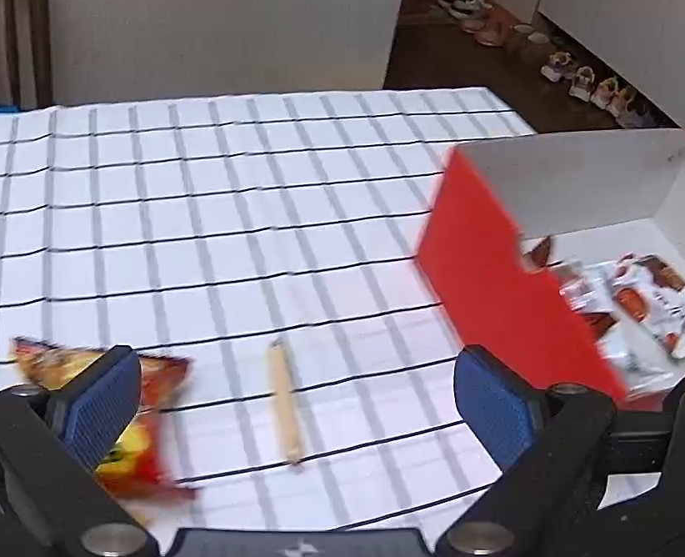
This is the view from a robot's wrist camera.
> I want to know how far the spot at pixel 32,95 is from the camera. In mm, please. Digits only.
1027
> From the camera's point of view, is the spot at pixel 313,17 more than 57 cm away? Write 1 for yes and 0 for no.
1
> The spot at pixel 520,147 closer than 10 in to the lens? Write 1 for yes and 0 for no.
0
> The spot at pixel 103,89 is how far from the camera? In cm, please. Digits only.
118.6
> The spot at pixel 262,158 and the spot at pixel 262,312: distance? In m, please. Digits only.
0.170
